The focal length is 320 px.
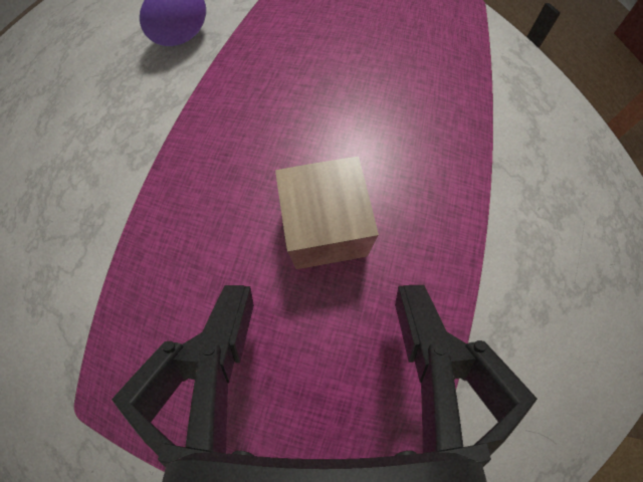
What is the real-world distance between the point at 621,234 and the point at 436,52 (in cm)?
20.2

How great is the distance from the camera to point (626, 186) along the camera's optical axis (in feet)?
0.592

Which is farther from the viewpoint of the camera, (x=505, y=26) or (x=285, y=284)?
(x=505, y=26)

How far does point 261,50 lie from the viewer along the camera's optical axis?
0.703 feet

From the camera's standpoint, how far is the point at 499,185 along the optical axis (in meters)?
0.180

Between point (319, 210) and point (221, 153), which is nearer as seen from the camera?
point (319, 210)

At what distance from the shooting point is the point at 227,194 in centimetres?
18.0

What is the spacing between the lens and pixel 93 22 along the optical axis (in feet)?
0.827

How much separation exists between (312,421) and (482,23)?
0.342 meters

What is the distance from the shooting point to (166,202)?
0.180 metres

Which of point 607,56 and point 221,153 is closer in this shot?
point 221,153

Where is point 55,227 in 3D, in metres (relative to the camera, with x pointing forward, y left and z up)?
(0.179, 0.193, 0.010)

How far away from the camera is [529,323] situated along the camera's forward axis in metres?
0.156

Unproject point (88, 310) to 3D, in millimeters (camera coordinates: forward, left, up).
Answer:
(162, 146, -44)

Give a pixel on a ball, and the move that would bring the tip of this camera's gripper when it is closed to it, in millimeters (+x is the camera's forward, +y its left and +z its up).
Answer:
(172,20), offset (49, 112, 187)

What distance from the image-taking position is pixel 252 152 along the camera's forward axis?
0.188 meters

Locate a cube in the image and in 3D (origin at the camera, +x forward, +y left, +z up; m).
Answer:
(326, 212), at (0.135, -0.002, 0.012)

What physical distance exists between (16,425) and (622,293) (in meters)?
0.458

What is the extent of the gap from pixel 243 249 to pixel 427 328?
0.105 meters
